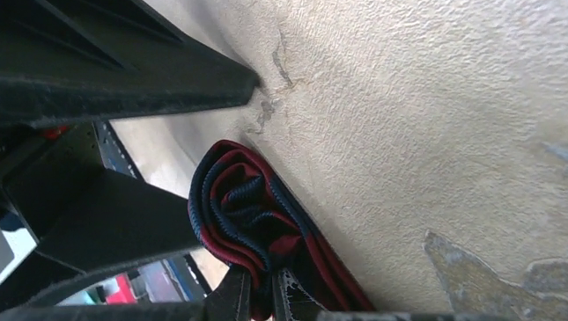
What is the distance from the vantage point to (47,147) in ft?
0.525

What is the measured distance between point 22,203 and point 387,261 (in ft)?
0.478

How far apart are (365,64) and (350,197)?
4.0 cm

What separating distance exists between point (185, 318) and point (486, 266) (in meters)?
0.069

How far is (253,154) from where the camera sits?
14.3 centimetres

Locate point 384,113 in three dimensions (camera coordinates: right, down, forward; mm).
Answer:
(23, -11, 88)

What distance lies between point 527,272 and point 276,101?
3.14 inches

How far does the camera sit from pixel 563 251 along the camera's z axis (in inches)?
2.64

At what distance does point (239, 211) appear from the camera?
0.455 ft

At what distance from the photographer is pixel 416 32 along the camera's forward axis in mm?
74

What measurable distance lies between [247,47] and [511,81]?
0.269 ft

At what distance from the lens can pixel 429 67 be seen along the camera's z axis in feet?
0.244

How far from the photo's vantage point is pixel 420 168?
0.086 meters

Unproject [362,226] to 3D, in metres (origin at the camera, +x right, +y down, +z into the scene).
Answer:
(0.023, 0.019, 0.112)

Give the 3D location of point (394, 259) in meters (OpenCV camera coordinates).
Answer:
(0.030, 0.027, 0.106)

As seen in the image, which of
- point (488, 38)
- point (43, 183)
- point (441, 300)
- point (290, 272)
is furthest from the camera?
point (43, 183)

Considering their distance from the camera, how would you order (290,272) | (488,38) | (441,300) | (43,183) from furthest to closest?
(43,183) → (290,272) → (441,300) → (488,38)

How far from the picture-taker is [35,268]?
6.36 inches

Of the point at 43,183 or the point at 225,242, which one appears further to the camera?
the point at 43,183

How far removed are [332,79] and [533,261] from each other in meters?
0.058

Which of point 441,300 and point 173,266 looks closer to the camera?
point 441,300

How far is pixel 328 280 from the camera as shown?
125 millimetres

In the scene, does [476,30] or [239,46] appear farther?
[239,46]
